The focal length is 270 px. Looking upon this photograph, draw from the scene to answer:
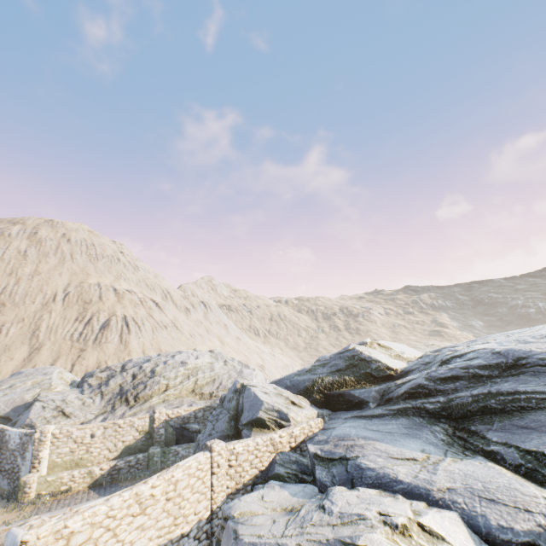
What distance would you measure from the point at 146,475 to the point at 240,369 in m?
13.9

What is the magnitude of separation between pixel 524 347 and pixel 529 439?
4.89m

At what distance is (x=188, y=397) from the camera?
23641 mm

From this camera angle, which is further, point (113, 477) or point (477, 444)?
point (113, 477)

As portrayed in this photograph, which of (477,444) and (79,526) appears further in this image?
(477,444)

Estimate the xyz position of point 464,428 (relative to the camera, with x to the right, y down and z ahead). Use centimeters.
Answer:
(739, 601, 1053)

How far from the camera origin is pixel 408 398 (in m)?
13.6

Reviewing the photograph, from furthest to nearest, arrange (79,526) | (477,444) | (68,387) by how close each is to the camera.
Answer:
(68,387) > (477,444) > (79,526)

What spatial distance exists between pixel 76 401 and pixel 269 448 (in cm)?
1812

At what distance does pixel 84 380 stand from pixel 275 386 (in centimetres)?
2017

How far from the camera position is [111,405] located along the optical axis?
21.9 meters

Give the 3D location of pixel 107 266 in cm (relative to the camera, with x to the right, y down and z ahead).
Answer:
(-4830, -187, 7988)

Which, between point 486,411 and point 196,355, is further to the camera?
point 196,355

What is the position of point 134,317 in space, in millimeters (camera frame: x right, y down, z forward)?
(-29532, 9541, 58156)

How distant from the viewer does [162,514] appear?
9.09 m

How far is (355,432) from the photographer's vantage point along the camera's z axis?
12352 mm

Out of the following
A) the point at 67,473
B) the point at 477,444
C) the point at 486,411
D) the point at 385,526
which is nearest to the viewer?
the point at 385,526

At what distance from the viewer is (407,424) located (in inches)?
472

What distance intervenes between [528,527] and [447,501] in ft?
5.01

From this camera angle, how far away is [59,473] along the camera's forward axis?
48.1 feet

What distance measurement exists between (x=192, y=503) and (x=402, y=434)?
852cm

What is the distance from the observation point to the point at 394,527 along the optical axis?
221 inches

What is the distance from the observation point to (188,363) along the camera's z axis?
90.1ft
